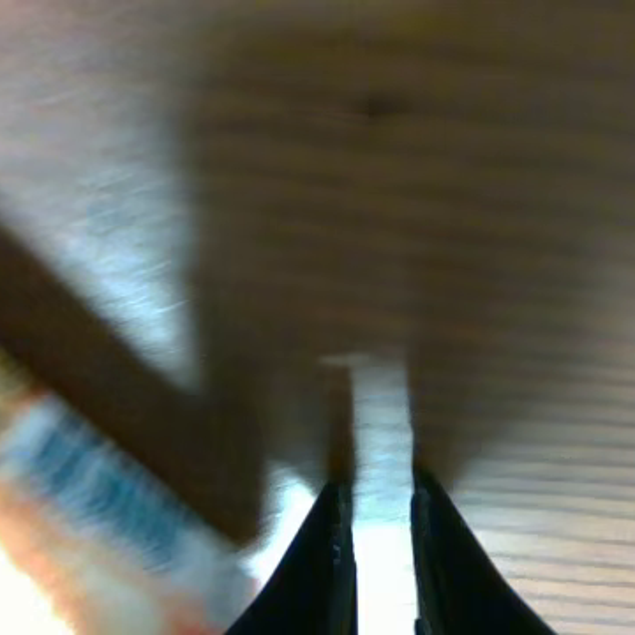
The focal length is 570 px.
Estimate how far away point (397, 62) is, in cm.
6.9
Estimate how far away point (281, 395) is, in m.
0.087
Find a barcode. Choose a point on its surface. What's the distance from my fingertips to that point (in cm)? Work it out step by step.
Where the fingertips would meet: at (362, 525), depth ≈ 9.5 cm
Barcode: at (99, 491), depth ≈ 8.2 cm
Forward = object depth - fingertip depth = 8.2 - 9.5 = -1.3 cm
Right of the fingertips ≈ -3.8 cm
Down from the fingertips ≈ -0.9 cm
Distance = √(forward² + right² + down²) = √((-1.3)² + (-3.8)² + (-0.9)²) = 4.1 cm
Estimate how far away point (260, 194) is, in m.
0.075
